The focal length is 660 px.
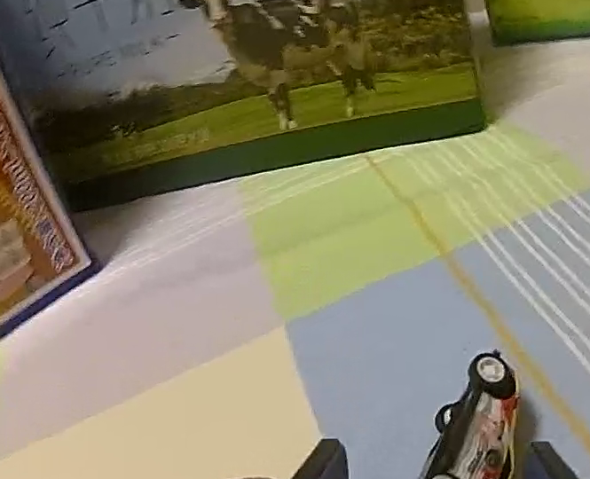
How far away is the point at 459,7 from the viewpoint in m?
0.30

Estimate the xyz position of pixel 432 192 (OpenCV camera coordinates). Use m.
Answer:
(0.063, -0.022, 0.301)

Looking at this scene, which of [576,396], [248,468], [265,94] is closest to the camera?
[576,396]

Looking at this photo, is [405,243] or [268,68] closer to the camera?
[405,243]

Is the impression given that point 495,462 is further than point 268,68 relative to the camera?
No

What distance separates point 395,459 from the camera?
0.19m

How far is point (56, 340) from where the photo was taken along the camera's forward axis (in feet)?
1.00

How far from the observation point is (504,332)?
21.4cm

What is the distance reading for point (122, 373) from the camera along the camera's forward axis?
10.46 inches

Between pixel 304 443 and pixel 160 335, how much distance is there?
0.10m

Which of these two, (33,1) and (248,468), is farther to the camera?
(33,1)

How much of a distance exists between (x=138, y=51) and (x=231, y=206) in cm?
10.0

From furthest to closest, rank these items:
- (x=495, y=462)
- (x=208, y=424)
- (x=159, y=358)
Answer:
1. (x=159, y=358)
2. (x=208, y=424)
3. (x=495, y=462)

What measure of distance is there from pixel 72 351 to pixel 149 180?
0.13m

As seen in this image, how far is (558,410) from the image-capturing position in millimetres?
179

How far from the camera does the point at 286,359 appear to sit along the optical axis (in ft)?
0.79

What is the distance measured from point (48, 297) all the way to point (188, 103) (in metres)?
0.13

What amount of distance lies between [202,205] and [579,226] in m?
0.20

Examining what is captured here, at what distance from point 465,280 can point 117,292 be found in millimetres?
172

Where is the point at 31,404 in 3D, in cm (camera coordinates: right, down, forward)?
(-11.9, 6.9, 27.0)

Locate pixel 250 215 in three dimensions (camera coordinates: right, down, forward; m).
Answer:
(-0.023, -0.012, 0.338)

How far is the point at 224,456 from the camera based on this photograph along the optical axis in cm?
21.1

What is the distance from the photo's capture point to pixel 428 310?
235 mm
